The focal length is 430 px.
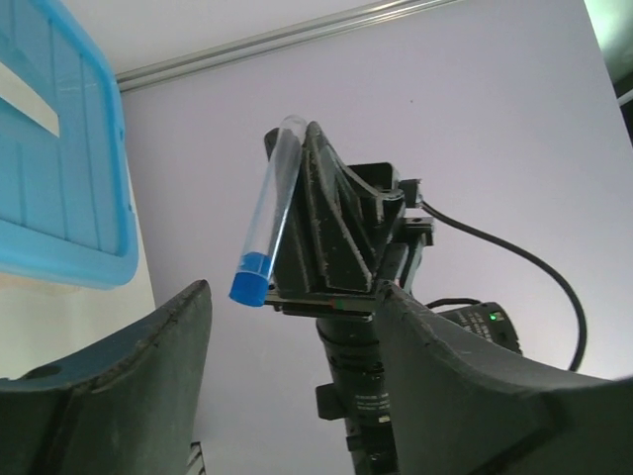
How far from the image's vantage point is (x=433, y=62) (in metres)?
0.840

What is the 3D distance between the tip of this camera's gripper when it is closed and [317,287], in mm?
64

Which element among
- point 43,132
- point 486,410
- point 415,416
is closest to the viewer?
point 486,410

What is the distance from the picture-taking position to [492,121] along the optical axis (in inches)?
32.44

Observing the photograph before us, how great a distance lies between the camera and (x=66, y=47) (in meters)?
0.348

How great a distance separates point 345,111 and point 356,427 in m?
0.666

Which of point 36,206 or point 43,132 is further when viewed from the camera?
point 43,132

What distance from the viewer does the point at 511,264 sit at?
2.611 ft

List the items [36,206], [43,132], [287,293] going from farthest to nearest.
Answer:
[43,132], [36,206], [287,293]

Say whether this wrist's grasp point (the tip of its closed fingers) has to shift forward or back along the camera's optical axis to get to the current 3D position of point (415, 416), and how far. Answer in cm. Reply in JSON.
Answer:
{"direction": "back", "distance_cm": 5.3}

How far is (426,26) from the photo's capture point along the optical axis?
0.847m

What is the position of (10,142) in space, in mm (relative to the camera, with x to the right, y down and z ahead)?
(-189, -59, 251)

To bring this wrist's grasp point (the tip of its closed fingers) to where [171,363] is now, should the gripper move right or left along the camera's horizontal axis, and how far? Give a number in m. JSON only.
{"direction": "left", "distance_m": 0.025}

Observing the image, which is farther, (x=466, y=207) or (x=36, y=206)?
(x=466, y=207)

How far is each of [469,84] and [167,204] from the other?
0.633m

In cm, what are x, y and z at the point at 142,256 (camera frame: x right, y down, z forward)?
(-31.9, 3.6, 76.3)

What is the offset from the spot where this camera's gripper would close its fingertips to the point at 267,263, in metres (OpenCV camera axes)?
(-0.009, -0.009, 0.000)

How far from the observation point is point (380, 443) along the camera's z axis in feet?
0.943

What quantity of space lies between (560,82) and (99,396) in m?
0.964

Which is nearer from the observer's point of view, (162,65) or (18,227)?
(18,227)

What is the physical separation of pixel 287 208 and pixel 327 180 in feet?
0.110

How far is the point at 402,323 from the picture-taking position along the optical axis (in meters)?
0.108

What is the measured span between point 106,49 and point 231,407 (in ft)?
2.288

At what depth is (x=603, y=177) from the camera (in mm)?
804

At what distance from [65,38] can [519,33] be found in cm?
81.1

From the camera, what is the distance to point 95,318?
55.4 cm

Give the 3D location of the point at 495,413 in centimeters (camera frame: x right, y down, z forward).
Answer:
(2.5, 2.4, 5.9)
